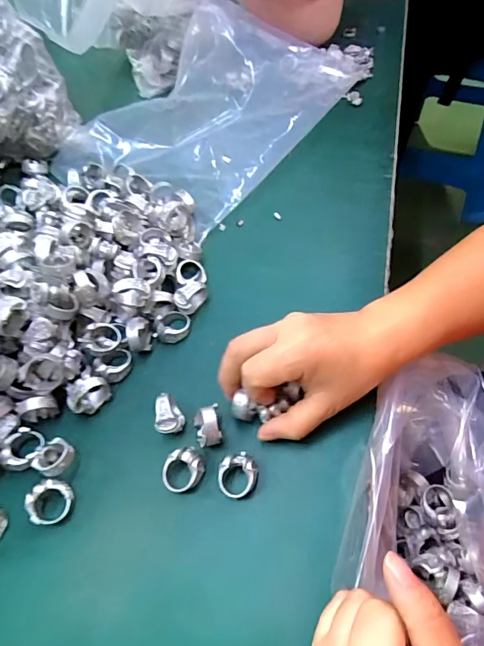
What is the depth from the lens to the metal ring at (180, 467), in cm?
31.0
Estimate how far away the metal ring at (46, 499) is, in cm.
30.6
